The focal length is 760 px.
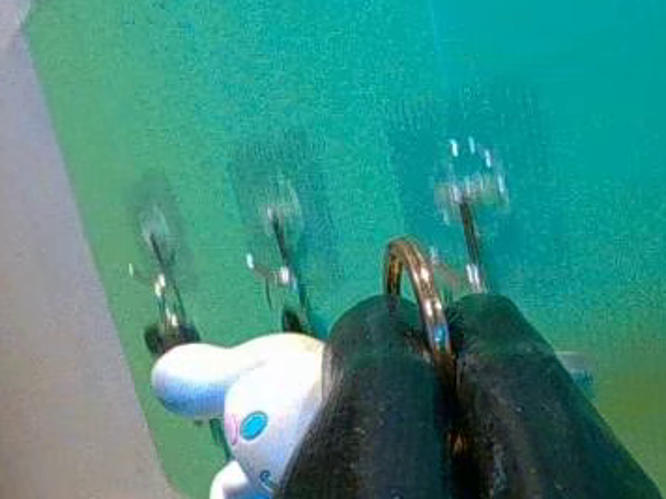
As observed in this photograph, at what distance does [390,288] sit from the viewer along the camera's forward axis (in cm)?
11.3

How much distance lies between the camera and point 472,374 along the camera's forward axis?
7.6 centimetres

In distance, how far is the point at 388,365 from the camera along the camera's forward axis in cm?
7.8

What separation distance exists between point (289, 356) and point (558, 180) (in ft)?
0.214

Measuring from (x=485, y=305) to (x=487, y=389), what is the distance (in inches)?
0.88

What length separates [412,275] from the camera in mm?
100

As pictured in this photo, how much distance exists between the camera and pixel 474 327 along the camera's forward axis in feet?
0.281

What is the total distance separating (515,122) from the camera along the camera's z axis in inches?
5.78

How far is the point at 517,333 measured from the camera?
0.268ft

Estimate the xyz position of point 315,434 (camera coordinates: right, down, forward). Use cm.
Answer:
(-0.2, 1.8, 7.1)

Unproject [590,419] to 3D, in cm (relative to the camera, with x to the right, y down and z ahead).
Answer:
(2.4, 1.6, 6.8)

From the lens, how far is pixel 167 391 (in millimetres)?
132
